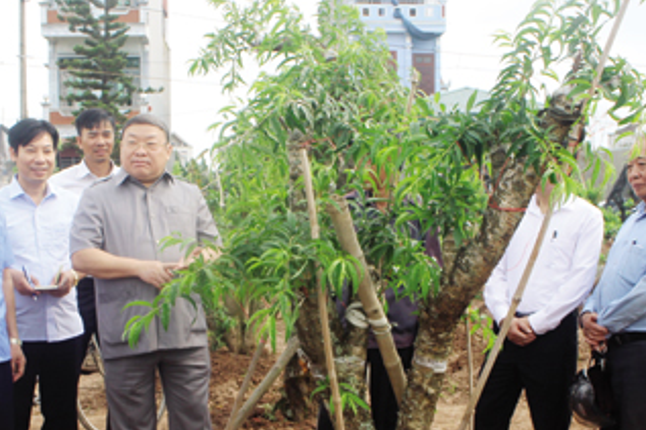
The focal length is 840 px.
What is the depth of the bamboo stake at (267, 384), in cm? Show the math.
Endpoints: (298, 338), (235, 427)
Actual size: about 36.1 cm
Apparent size = sqrt((298 - 235)^2 + (427 - 338)^2) = 109 px
Distance from the camera = focal length * actual size / apparent size = 840 * 36.1 / 109 = 278.2 cm
